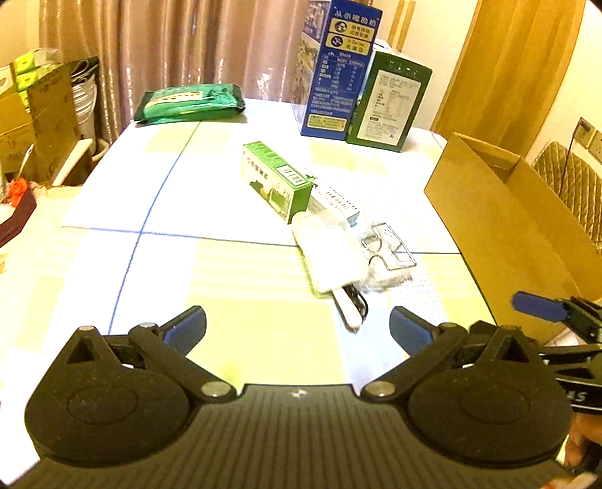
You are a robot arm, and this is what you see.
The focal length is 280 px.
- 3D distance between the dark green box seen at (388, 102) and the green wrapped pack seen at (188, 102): 381 mm
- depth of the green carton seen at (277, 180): 330 mm
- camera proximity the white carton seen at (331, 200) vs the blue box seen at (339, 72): The white carton
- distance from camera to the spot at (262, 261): 307 mm
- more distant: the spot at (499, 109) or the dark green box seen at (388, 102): The spot at (499, 109)
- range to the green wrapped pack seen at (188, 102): 464 mm
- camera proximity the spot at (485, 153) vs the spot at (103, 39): The spot at (485, 153)
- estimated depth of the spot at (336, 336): 261 mm
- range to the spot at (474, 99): 632 mm
